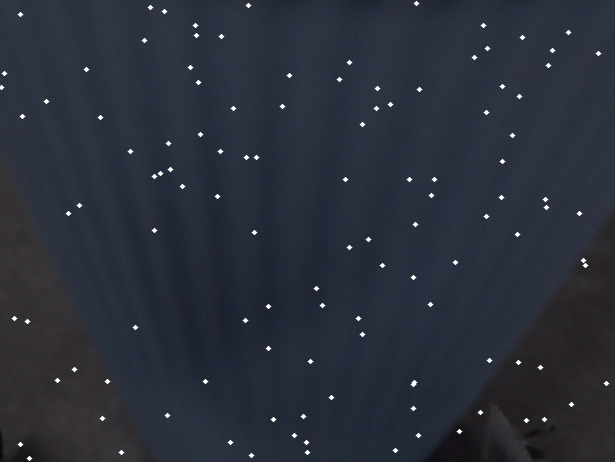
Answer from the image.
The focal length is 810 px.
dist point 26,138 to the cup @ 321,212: 2.4 centimeters.
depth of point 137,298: 7.3 centimeters.
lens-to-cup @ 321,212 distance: 5.8 centimeters.
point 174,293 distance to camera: 7.0 centimeters.
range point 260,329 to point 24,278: 10.0 centimeters.
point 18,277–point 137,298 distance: 9.4 centimeters.
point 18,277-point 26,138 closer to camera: Point 26,138.
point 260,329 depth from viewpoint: 7.1 centimeters.
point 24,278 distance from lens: 15.7 centimeters.
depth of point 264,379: 7.9 centimeters.
